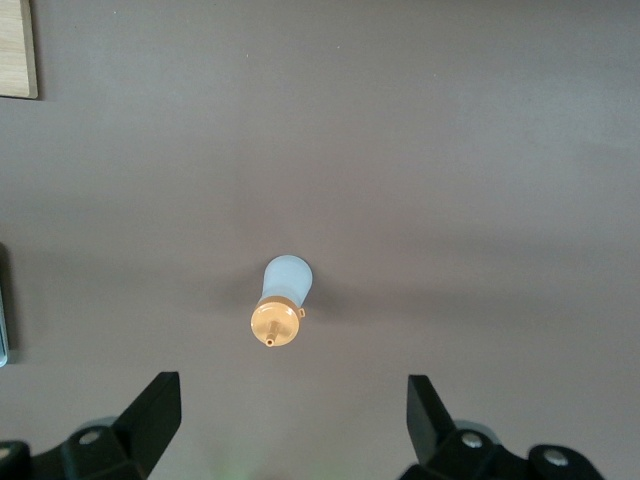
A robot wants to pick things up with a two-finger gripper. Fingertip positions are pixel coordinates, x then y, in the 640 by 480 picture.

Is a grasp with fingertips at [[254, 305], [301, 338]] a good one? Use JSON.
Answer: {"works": true}

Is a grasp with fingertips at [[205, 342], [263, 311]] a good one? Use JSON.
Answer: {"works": false, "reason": "misses"}

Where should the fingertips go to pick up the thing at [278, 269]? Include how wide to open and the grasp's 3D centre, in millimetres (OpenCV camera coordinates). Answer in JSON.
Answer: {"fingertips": [[241, 312], [303, 336]], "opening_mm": 73, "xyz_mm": [-54, 90, 420]}

